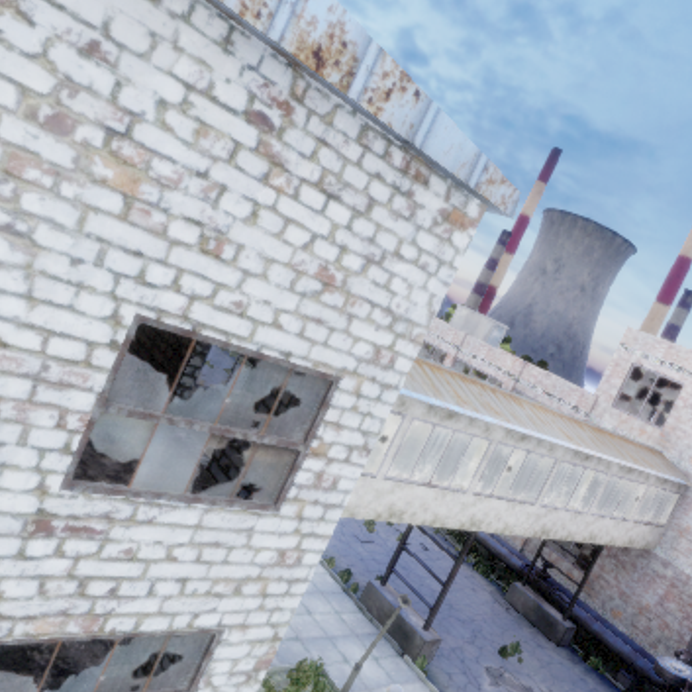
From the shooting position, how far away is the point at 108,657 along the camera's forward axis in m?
13.0

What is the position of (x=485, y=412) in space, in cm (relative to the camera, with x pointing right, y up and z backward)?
(344, -162, -1489)

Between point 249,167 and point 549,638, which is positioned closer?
point 249,167

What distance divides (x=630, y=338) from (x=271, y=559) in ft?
74.4

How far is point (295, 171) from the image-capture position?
7.38 m

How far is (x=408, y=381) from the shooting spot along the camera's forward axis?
1354 centimetres

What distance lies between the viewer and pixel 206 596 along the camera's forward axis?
8.81m

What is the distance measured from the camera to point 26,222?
623 centimetres

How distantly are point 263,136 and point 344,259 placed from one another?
1.80 meters

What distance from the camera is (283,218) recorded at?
750 cm

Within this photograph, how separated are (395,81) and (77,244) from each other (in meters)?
3.84

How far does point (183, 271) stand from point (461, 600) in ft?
65.0

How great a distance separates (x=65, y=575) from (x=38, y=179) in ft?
14.4

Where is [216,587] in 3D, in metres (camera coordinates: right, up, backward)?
(-1.71, -3.31, -8.85)

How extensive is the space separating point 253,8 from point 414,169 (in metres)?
2.78

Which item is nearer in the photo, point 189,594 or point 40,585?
point 40,585

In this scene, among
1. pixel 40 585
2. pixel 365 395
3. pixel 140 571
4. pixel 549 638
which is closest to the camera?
pixel 40 585

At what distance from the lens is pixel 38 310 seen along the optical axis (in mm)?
6531

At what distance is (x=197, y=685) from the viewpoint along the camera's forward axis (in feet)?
30.6

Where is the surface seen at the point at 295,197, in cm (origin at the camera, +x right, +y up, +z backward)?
(-54, 173, -749)

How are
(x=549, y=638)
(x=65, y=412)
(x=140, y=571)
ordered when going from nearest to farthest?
(x=65, y=412) < (x=140, y=571) < (x=549, y=638)

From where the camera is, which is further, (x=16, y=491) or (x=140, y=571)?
(x=140, y=571)

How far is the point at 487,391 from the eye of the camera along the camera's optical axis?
16485 mm
